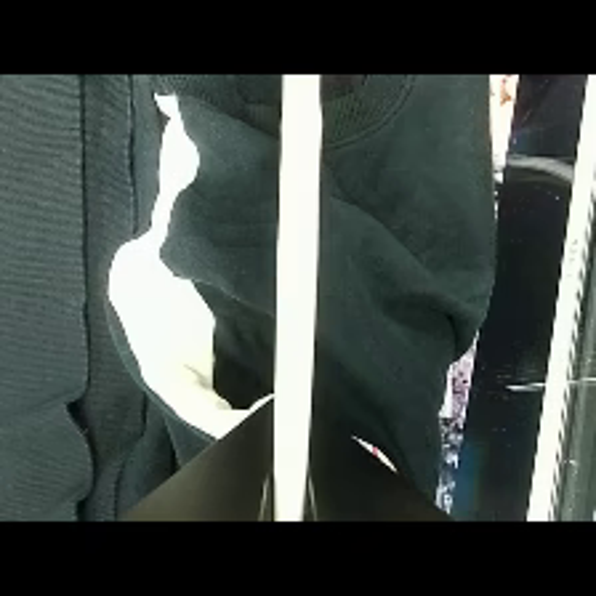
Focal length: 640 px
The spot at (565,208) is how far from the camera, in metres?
approximately 0.349m
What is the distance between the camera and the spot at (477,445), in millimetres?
approximately 352mm
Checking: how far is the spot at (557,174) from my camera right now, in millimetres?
approximately 342mm
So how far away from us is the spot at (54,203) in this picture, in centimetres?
approximately 28.7cm
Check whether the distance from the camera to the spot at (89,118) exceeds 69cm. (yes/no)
no
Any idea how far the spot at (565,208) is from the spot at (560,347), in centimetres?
approximately 7.7cm
